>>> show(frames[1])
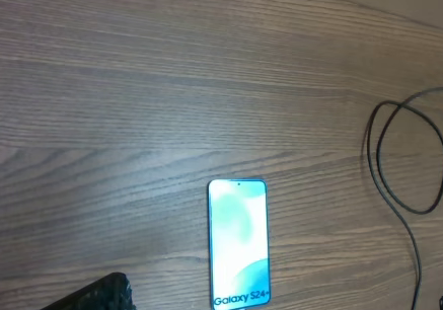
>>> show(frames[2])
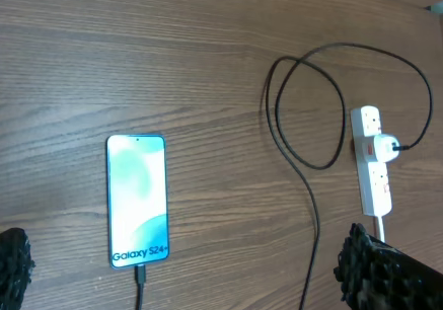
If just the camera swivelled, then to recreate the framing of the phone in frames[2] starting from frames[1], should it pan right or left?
Right

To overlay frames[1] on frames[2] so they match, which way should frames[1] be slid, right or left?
Left

